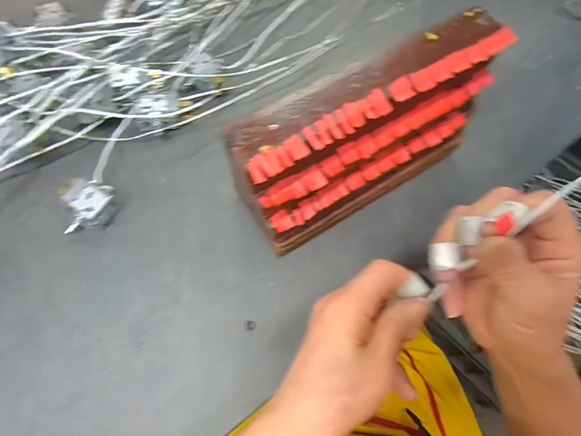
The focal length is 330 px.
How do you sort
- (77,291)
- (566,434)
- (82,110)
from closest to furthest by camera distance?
(566,434) < (77,291) < (82,110)

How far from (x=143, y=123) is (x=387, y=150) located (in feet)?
0.90

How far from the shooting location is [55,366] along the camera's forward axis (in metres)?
0.31

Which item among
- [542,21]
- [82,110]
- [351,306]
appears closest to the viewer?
[351,306]

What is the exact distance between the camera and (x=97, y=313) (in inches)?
12.99

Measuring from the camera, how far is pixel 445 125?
0.31 metres

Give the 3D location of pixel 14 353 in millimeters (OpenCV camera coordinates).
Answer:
(-249, 124, 315)

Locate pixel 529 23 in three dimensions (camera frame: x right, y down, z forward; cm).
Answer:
(34.0, -27.7, 46.2)

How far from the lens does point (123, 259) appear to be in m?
0.35

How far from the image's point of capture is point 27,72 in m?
0.42

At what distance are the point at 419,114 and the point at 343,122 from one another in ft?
0.28

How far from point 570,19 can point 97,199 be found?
0.66 metres

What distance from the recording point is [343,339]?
180mm

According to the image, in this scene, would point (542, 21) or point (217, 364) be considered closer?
point (217, 364)

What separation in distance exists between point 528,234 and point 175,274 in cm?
30.3

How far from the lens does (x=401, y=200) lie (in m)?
0.36

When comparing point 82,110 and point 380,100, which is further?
point 82,110

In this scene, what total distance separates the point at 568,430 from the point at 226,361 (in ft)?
0.91

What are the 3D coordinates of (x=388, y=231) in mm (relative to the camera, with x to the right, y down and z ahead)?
(106, 15, 348)

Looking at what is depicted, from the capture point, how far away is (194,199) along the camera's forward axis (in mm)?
370

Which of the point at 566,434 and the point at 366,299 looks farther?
the point at 566,434

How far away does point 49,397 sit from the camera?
0.30 m

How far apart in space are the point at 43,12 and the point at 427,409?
72.5 cm
